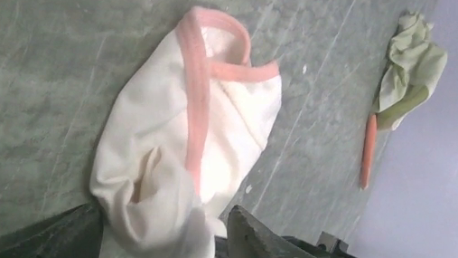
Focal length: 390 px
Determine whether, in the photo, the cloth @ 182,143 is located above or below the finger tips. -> Above.
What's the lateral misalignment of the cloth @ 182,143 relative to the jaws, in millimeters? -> Right 9 millimeters.
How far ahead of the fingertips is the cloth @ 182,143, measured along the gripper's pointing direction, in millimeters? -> About 27 millimeters.
